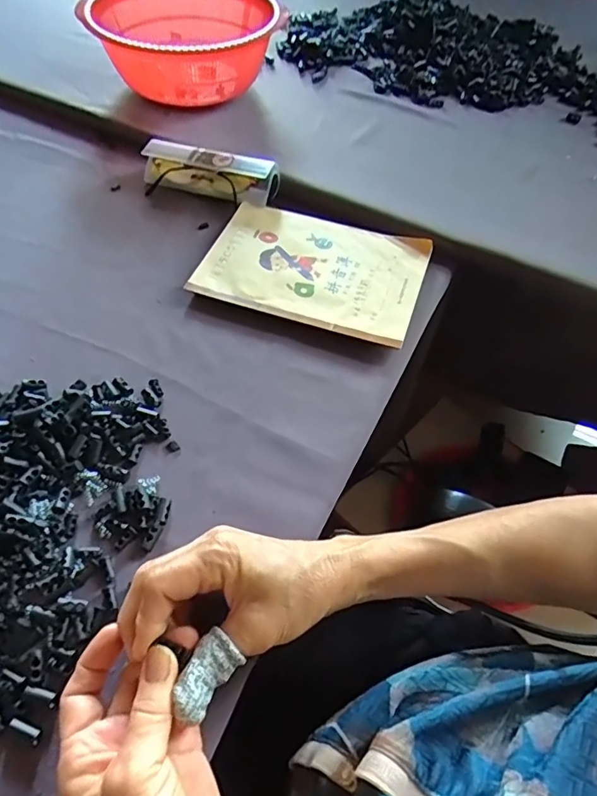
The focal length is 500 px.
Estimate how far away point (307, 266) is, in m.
0.480
